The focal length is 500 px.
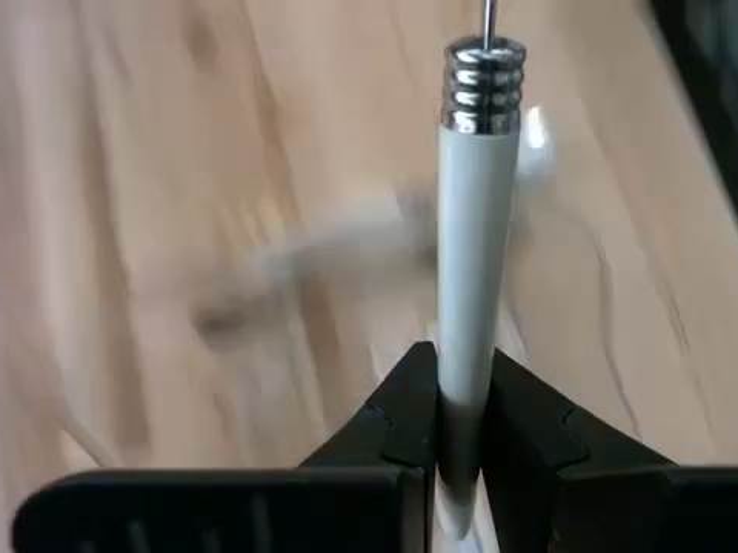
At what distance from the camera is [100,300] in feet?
0.906

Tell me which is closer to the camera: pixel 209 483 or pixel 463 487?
pixel 209 483

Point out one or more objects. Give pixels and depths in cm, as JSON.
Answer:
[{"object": "white-handled utensil", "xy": [475, 263], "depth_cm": 6.5}]

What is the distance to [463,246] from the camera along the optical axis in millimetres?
64

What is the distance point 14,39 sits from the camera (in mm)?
320

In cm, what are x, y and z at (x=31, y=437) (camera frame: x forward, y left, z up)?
(26.5, 17.0, -8.1)

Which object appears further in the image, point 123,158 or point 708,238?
point 123,158

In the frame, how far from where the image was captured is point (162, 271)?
27.5cm

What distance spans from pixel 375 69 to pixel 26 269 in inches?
8.71

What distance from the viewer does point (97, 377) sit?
0.267 m

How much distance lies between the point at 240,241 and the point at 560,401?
0.224 metres

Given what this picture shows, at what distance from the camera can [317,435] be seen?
246 mm

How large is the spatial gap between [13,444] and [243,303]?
135 millimetres

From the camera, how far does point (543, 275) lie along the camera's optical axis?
0.246 m

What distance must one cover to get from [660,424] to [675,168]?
132 millimetres

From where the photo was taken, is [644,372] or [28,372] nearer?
[644,372]

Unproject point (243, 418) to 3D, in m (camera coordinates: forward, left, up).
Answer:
(0.252, 0.062, -0.071)

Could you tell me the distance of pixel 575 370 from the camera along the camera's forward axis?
23.4 centimetres
